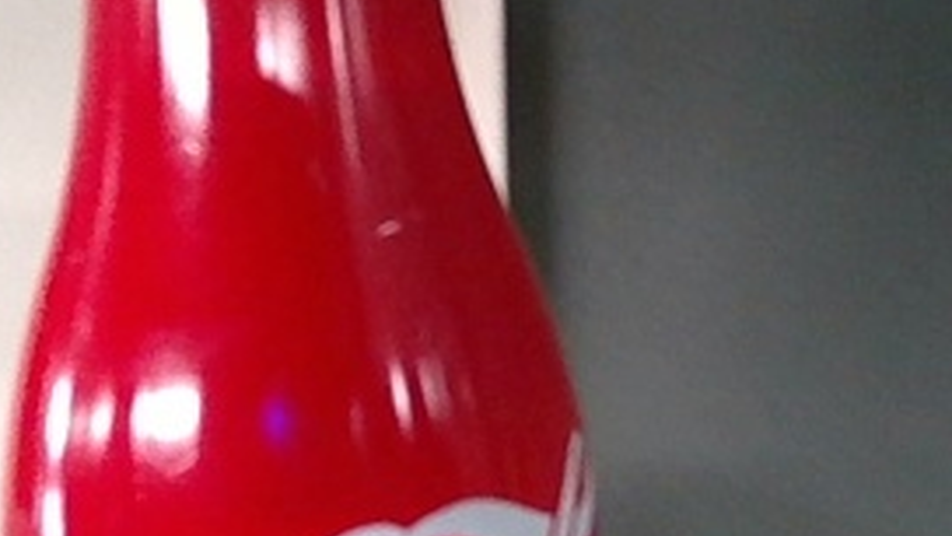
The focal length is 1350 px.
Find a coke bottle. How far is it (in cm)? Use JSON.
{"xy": [306, 527], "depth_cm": 9.5}
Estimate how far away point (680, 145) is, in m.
0.245
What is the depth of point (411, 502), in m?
0.096
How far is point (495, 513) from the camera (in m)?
0.099
